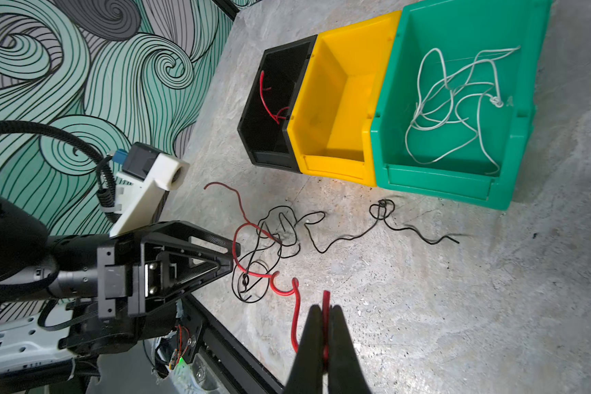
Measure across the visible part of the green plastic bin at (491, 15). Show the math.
True size ~ 12.2 cm
Opposite edges: (387, 71), (532, 98)
Size in the image = sqrt((532 - 387)**2 + (98 - 71)**2) = 147 px
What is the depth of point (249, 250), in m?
0.397
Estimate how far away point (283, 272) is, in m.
0.344
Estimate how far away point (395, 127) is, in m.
0.254
